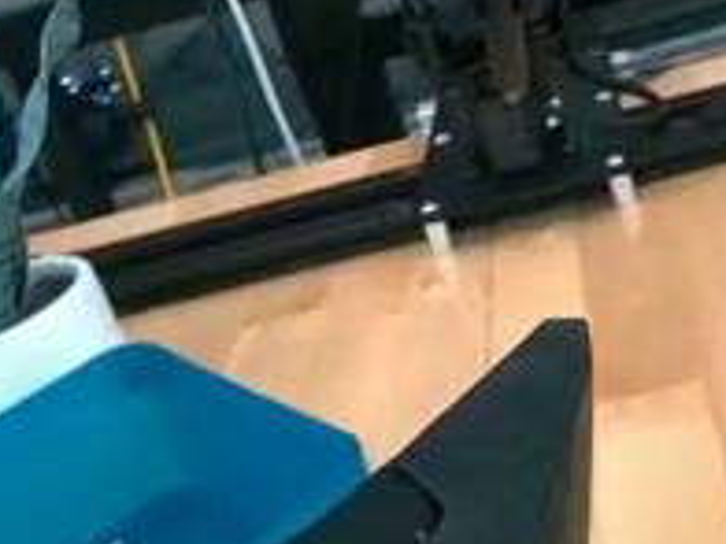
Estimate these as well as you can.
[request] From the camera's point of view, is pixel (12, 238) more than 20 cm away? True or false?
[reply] true
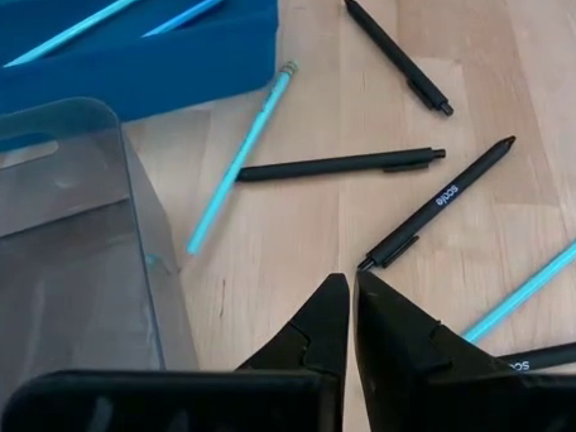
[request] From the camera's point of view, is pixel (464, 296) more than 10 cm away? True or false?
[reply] true
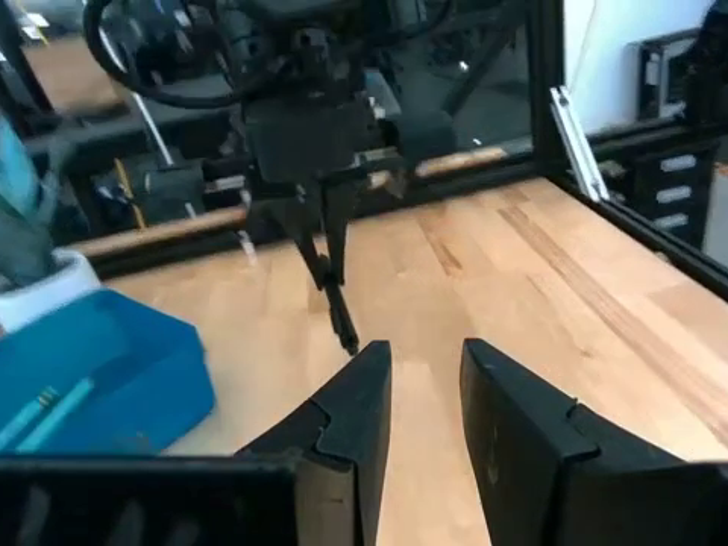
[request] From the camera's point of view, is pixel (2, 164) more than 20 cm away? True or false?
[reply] true
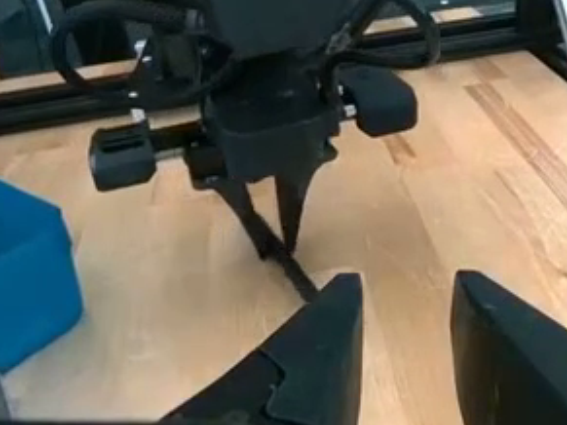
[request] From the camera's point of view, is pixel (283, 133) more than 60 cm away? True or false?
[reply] false
